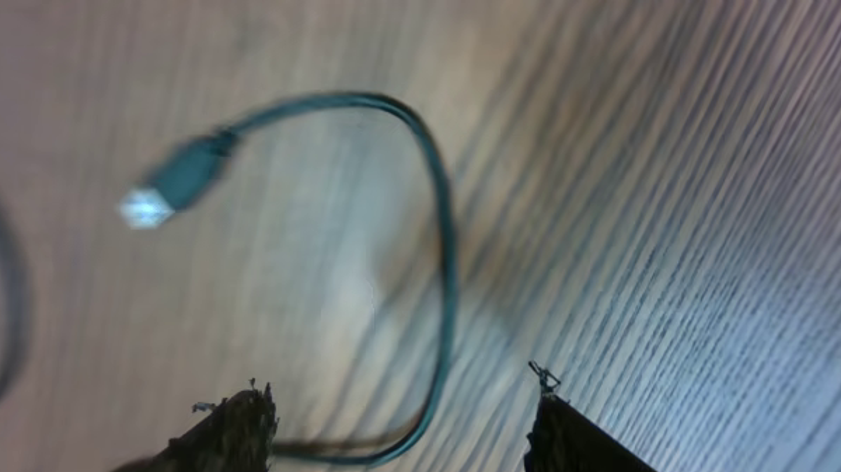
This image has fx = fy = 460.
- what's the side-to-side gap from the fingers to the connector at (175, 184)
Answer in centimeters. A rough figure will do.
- For the fingers to line up with the connector at (175, 184), the hand should shift 9 cm to the left.
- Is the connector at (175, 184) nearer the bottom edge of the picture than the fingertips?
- No.
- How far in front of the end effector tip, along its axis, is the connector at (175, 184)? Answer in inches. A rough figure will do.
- In the gripper's forward direction, the gap from the tips to the connector at (175, 184) measures 3 in.
